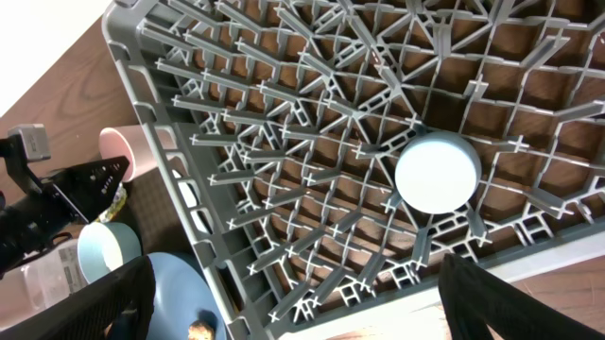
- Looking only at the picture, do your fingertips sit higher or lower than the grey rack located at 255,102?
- In the picture, the fingertips appear lower than the grey rack located at 255,102.
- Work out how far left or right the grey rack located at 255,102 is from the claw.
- It comes to 6.1 centimeters to the left.
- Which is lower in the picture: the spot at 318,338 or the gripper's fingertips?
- In the picture, the spot at 318,338 appears lower than the gripper's fingertips.
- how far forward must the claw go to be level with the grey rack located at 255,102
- The grey rack located at 255,102: 33.7 centimeters.
